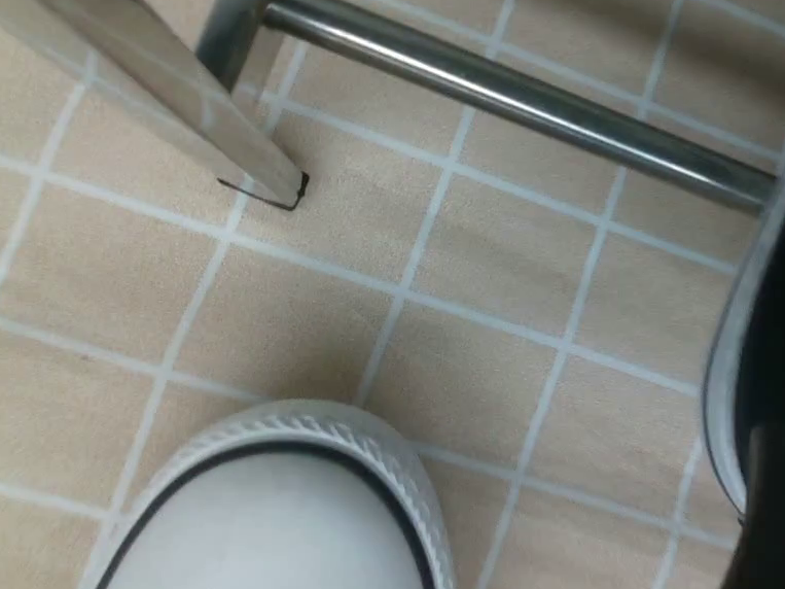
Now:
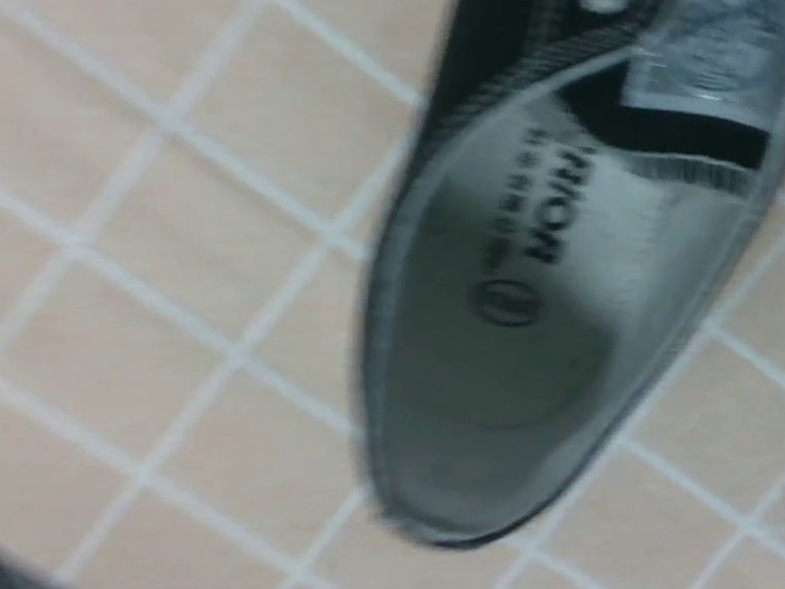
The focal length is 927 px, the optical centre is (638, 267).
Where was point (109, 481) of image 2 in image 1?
out of view
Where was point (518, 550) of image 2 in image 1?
out of view
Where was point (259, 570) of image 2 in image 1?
out of view
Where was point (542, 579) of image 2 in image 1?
out of view
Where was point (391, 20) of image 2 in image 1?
out of view
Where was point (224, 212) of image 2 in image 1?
out of view
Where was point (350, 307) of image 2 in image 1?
out of view
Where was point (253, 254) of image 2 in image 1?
out of view
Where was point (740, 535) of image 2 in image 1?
out of view
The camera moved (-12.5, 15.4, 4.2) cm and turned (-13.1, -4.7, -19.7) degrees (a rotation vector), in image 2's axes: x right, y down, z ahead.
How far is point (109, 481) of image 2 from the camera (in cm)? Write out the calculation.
Match in image 1: out of view, so can't triangulate
Estimated depth ≈ 24.3 cm
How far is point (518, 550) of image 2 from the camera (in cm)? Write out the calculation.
Match in image 1: out of view, so can't triangulate
Estimated depth ≈ 26.2 cm
